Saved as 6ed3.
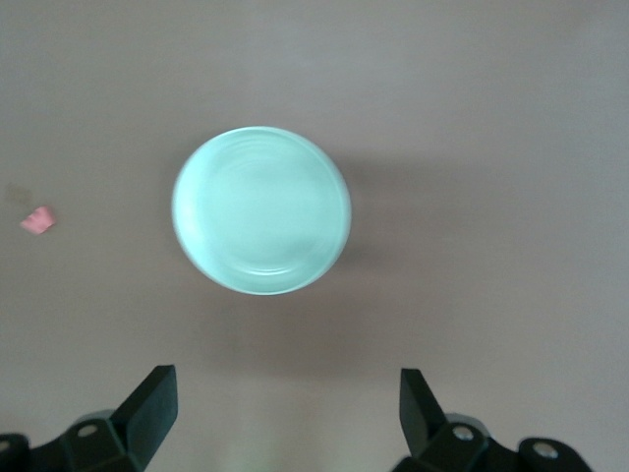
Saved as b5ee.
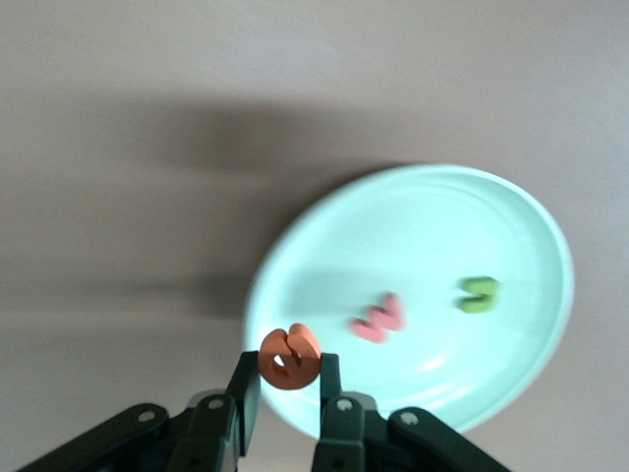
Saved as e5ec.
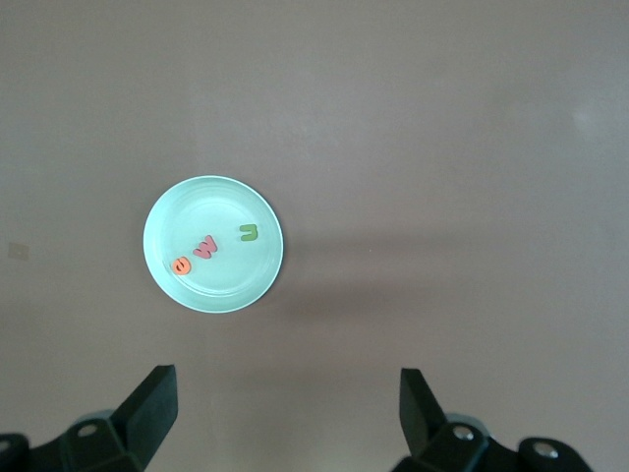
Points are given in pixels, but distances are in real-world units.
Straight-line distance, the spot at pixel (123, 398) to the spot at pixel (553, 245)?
about 0.707 m
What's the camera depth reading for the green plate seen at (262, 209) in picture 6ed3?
about 0.453 m
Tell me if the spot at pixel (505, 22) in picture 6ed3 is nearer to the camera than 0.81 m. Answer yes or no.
yes
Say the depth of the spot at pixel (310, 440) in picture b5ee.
about 0.287 m
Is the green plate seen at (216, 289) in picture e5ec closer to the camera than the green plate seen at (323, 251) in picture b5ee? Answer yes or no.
no
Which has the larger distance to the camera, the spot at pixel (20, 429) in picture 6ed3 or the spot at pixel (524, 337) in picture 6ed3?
the spot at pixel (20, 429) in picture 6ed3
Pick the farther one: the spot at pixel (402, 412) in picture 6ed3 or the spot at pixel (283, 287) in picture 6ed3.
the spot at pixel (283, 287) in picture 6ed3
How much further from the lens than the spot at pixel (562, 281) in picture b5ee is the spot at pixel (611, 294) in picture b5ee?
about 0.040 m
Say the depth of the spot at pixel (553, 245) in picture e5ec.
about 0.561 m
